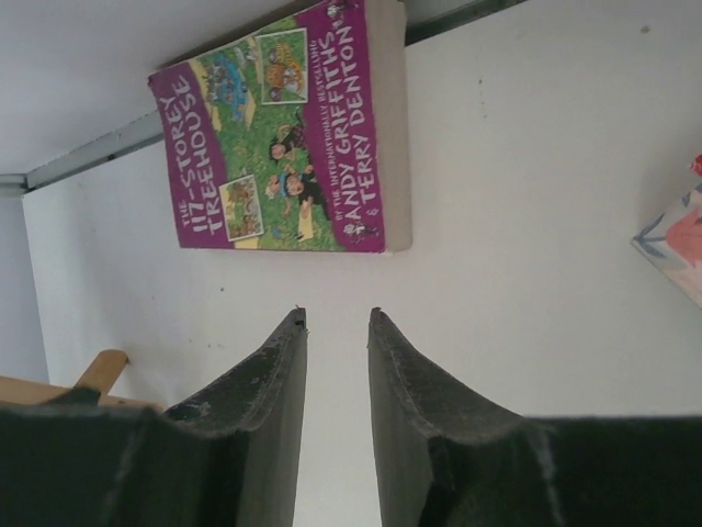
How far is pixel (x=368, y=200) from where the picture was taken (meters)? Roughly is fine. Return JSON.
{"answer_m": 0.24}
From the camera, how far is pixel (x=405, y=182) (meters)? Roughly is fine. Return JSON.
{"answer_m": 0.25}
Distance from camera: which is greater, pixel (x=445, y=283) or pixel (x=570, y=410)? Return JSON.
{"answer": "pixel (x=445, y=283)"}
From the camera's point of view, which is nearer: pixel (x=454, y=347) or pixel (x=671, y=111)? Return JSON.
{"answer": "pixel (x=671, y=111)"}
